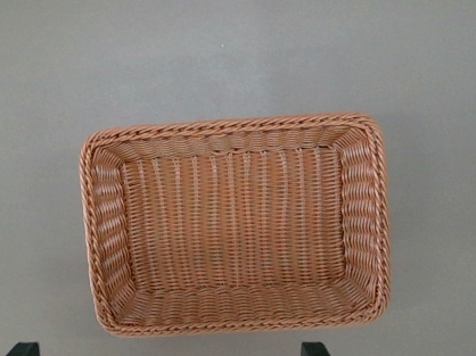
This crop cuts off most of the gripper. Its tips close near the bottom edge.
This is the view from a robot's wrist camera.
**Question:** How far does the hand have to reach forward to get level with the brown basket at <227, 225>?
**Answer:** 39.1 cm

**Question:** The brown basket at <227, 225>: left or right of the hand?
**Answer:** right

